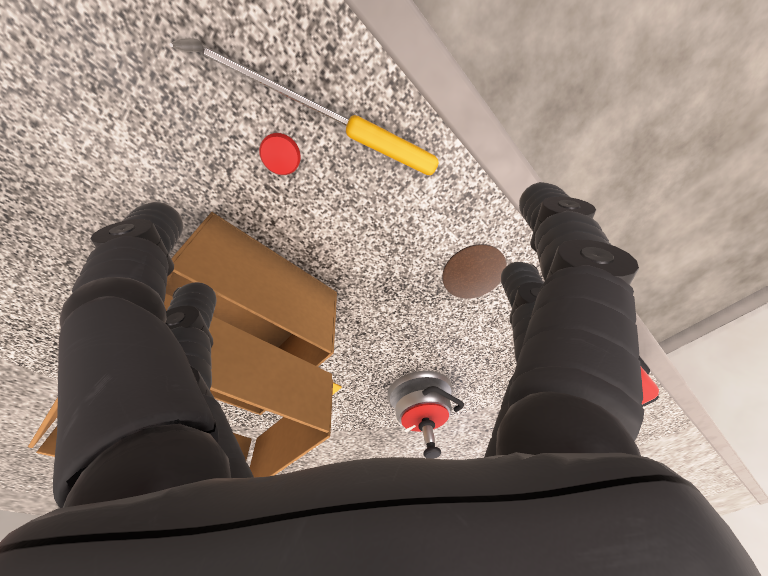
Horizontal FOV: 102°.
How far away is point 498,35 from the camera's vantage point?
3.241 feet

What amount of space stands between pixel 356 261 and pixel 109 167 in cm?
24.4

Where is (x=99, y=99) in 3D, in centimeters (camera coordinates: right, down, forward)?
(-22.9, -15.2, 25.2)

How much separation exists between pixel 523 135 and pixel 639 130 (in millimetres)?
458

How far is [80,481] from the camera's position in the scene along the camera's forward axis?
0.04m

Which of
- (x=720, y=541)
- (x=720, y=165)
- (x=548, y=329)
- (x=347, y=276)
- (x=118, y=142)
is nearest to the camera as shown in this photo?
(x=720, y=541)

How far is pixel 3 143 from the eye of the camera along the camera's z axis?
26.5cm

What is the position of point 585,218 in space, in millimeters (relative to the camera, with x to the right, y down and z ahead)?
(61, -21, 95)

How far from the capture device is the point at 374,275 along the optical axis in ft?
1.25

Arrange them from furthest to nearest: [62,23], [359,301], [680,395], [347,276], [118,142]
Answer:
[680,395] → [359,301] → [347,276] → [118,142] → [62,23]

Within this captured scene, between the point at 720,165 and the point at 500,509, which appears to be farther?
the point at 720,165

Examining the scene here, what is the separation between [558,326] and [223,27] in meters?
0.31

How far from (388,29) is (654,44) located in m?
1.34

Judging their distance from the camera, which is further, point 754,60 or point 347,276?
point 754,60

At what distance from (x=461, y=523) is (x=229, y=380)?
0.22 metres

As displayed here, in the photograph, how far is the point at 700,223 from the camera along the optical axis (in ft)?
4.87

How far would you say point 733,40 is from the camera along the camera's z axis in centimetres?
105.1

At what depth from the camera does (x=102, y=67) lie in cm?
24.1

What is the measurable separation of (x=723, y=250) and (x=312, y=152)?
7.291 feet

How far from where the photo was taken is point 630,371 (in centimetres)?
5.1

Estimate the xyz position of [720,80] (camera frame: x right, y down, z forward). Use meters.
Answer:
(1.204, -0.743, 1.121)

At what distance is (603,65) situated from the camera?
1062 millimetres

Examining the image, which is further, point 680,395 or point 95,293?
point 680,395
